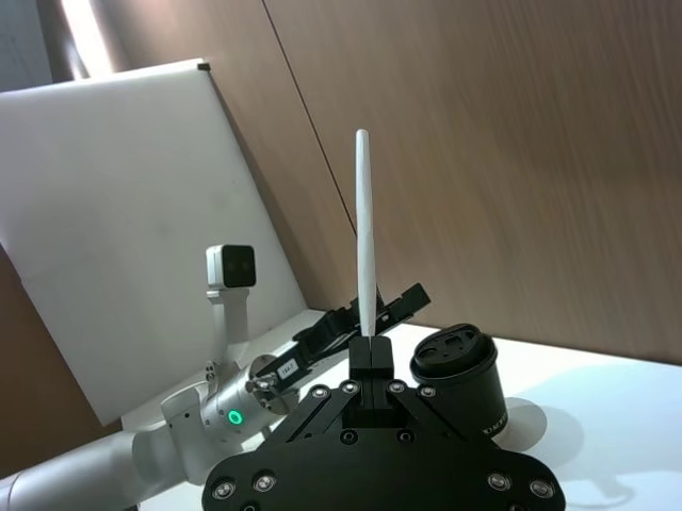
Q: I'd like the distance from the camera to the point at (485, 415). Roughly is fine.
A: 41 cm from the camera.
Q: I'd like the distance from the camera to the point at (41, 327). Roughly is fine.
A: 82 cm from the camera.
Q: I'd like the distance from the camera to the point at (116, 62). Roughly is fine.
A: 165 cm from the camera.
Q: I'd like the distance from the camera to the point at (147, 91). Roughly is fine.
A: 92 cm from the camera.
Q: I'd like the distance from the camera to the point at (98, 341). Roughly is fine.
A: 86 cm from the camera.
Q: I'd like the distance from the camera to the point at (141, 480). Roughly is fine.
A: 37 cm from the camera.
